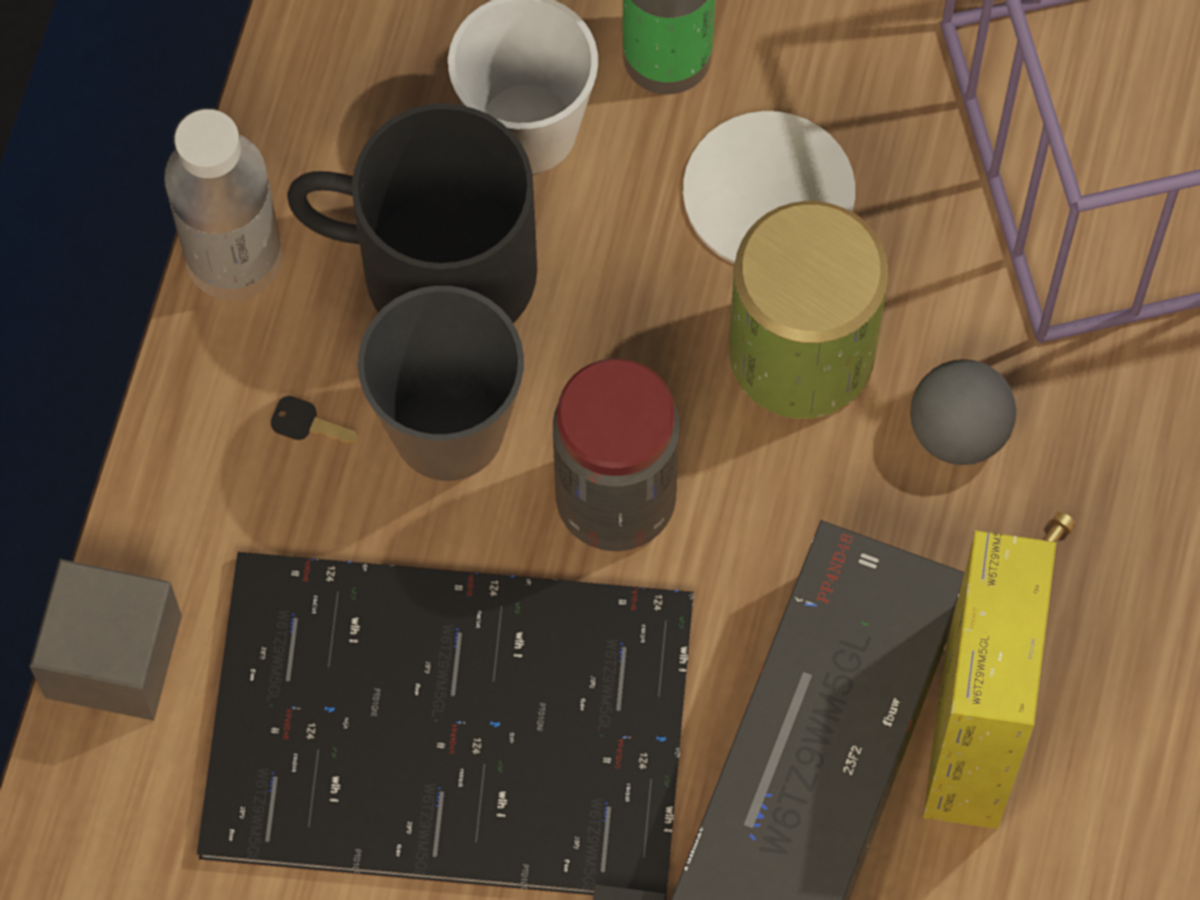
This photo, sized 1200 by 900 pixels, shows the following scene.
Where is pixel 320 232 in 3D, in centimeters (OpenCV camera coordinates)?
(-14.1, -10.9, 197.1)

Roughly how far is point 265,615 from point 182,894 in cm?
14.3

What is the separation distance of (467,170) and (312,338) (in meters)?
0.116

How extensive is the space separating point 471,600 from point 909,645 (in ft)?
0.730

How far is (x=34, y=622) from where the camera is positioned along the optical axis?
2605 mm

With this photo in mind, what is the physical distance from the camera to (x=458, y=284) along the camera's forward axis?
190.4cm

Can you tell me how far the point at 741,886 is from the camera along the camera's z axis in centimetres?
180.8

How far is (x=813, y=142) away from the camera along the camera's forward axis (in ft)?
6.612

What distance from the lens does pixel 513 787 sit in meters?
1.889

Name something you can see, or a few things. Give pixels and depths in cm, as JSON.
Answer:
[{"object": "cup", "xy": [442, 378], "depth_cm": 196.9}, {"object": "box", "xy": [989, 679], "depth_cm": 173.2}]

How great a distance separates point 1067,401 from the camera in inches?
77.50

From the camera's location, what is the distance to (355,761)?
189.4cm

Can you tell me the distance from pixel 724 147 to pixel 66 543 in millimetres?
773

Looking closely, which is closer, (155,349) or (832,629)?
(832,629)

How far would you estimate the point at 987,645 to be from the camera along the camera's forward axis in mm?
1738

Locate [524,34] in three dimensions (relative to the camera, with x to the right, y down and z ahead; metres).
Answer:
(-0.038, -0.211, 1.988)
